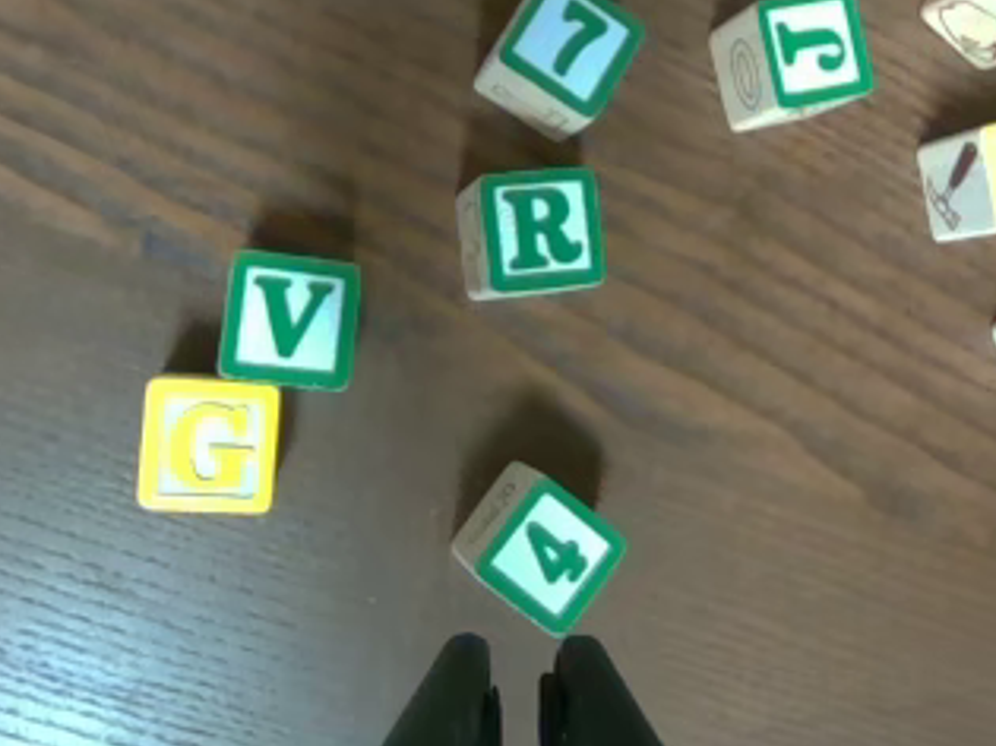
(1) The yellow-faced cube at 213,418 is the goal: which vertical direction on screen gets the green-framed cube at 292,295 there?
Solution: Down
(2) From this view, does the green-framed cube at 292,295 appear wider than 6.2 cm? (yes/no)
Solution: No
(3) Is the width of the yellow-faced cube at 213,418 too great for fingers that open to 5.5 cm? (yes/no)
Solution: No
